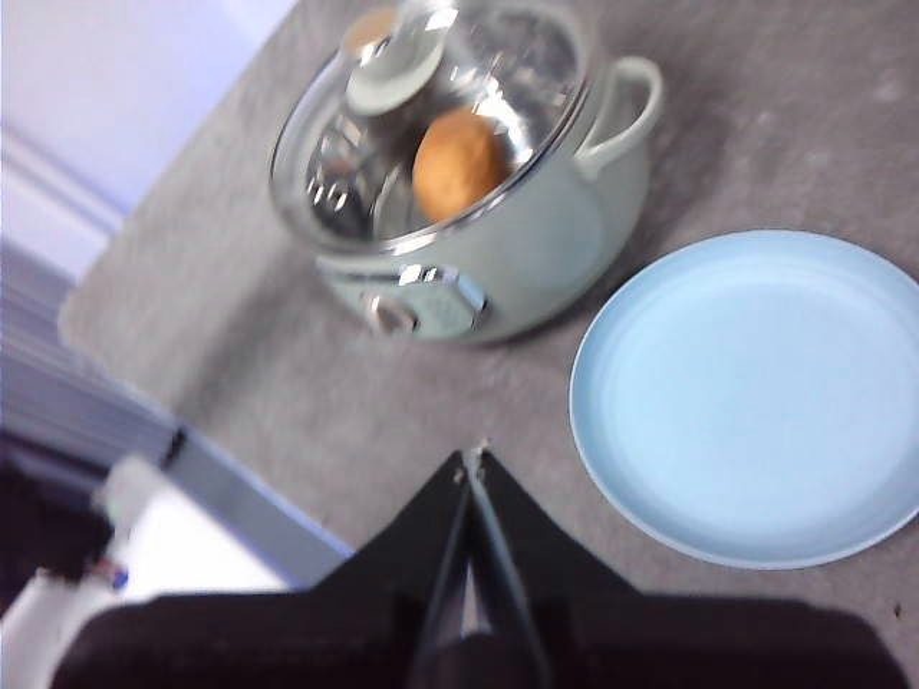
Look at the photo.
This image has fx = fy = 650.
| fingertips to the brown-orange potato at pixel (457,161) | 33.7 cm |
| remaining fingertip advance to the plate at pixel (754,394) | 21.9 cm |
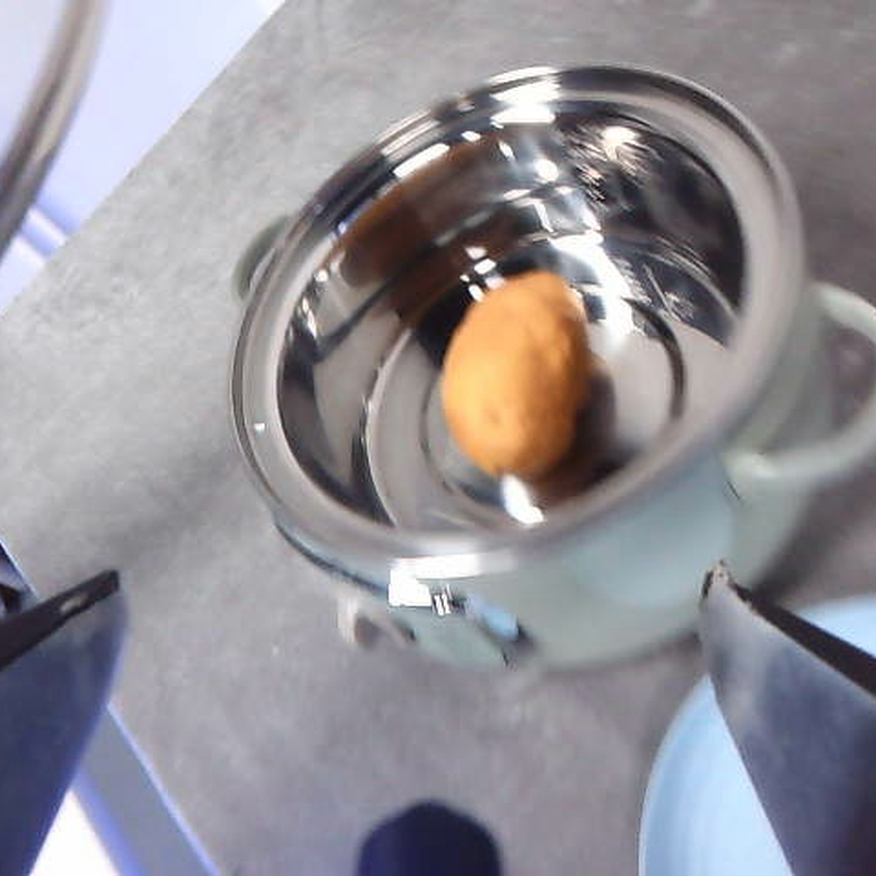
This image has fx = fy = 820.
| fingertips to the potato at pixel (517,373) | 22.2 cm |
